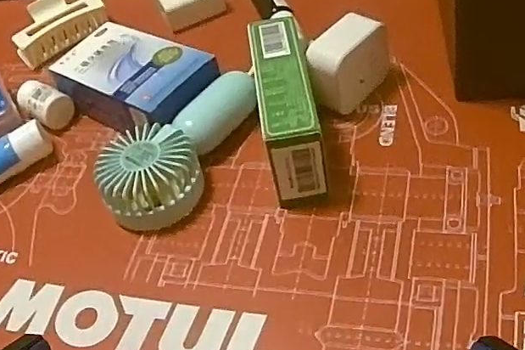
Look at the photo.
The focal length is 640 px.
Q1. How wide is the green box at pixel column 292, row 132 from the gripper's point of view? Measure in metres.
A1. 0.031 metres

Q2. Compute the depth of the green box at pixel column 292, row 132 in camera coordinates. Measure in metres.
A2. 0.329 metres

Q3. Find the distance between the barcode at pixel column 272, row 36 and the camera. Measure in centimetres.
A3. 39.0 centimetres

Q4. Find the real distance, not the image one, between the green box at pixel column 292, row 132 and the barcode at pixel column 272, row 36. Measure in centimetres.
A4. 9.0 centimetres

